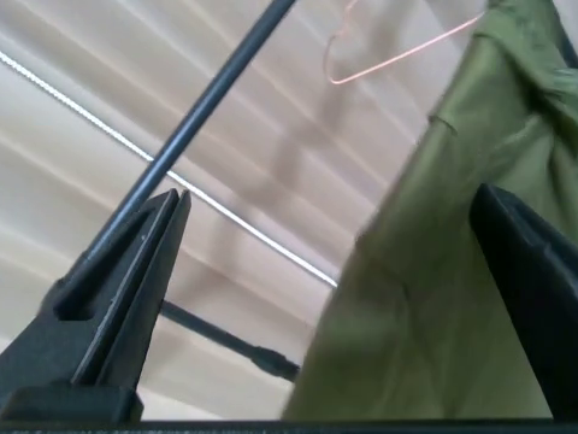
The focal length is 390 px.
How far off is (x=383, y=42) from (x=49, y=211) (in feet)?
2.366

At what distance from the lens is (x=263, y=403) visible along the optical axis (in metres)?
0.967

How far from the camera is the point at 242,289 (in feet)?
2.900

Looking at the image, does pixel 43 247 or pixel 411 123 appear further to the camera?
pixel 411 123

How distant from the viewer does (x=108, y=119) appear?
2.120ft

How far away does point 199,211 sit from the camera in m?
0.759

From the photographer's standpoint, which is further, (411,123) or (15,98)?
(411,123)

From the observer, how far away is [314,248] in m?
0.883

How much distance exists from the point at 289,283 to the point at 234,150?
0.324 metres

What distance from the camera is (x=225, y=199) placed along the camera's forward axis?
0.758 metres

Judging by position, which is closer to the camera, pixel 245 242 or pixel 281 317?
pixel 245 242

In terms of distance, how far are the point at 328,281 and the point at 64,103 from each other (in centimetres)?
62.2

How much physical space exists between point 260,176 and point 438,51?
1.642 feet

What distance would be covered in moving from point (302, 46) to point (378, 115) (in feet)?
0.729

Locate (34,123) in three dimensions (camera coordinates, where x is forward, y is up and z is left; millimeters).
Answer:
(624, 147, 399)

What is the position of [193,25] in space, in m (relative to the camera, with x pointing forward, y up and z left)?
(0.678, 0.328, 0.165)

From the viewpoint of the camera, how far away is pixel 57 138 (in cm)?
64.2

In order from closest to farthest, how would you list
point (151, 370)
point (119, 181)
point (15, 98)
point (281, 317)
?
point (15, 98) → point (119, 181) → point (151, 370) → point (281, 317)

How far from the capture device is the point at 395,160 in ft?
3.061

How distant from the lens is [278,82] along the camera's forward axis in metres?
0.774

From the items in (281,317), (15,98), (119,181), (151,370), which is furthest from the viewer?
(281,317)

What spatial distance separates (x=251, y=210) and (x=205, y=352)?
1.106 ft

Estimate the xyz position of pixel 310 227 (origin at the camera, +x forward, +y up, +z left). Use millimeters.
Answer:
(871, -21, -45)
